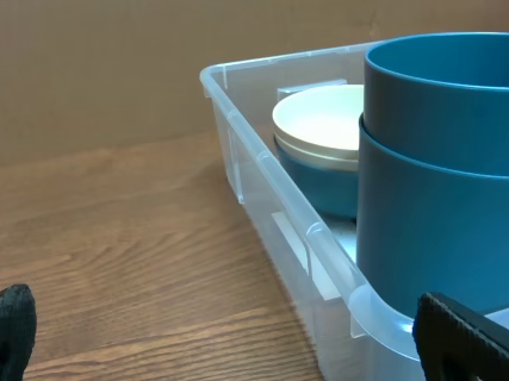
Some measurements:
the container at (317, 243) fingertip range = 9.6 centimetres
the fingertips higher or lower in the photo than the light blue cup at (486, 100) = lower
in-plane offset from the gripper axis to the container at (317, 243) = 4.3 centimetres right; 3.9 centimetres down
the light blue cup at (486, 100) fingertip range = 11.5 centimetres
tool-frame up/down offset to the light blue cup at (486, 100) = 3.4 centimetres up
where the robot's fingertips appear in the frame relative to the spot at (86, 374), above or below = above
